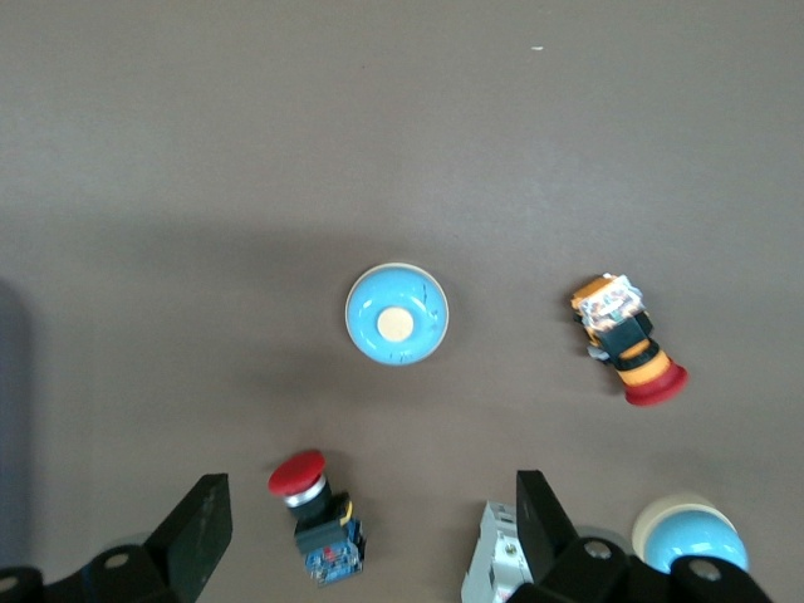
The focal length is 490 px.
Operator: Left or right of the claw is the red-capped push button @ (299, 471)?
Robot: Confirmed: left.
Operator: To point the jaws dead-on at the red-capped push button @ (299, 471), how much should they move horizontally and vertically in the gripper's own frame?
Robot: You'd move 5.4 cm to the left and 6.2 cm down.
